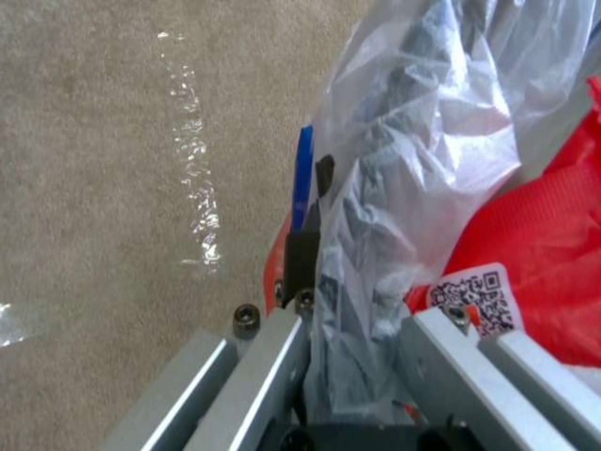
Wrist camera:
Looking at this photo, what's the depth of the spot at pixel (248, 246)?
Roughly 0.423 m
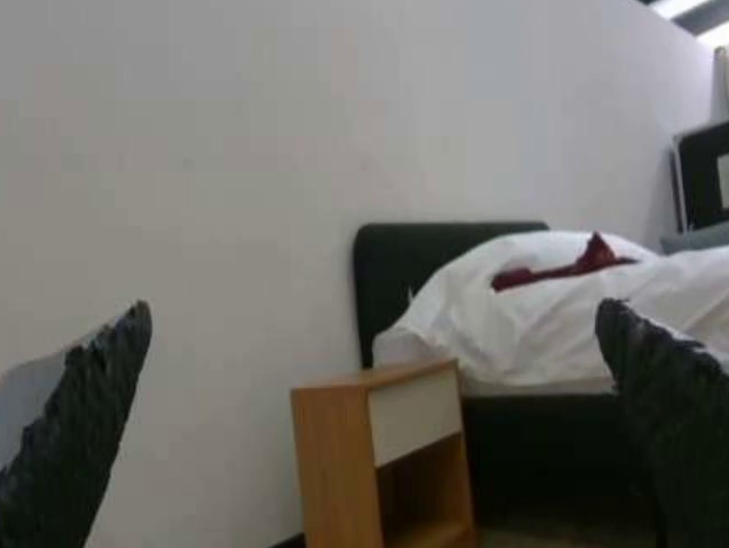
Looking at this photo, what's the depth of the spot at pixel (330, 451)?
Roughly 1.404 m
